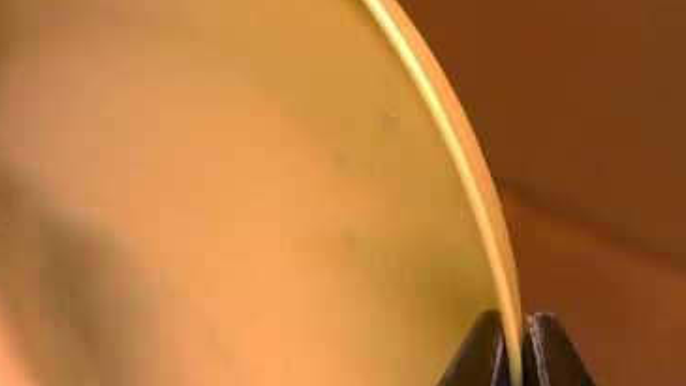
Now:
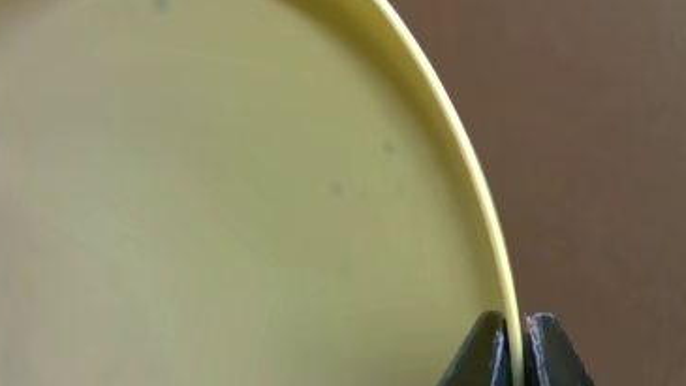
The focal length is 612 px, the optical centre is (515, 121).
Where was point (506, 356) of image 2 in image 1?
on the gripper
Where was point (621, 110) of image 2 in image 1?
out of view
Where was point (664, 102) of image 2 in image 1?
out of view
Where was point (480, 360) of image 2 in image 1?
on the gripper
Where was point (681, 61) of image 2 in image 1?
out of view
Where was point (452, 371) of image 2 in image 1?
on the gripper
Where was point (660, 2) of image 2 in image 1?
out of view
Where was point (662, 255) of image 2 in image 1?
out of view
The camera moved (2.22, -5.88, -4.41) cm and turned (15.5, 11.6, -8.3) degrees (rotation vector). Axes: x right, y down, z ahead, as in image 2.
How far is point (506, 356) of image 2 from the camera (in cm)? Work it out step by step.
Same point in image 1: it moves with the camera, so can't triangulate
Estimated depth: about 8.3 cm
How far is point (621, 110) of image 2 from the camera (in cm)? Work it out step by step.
Same point in image 1: out of view, so can't triangulate
Estimated depth: about 44.0 cm
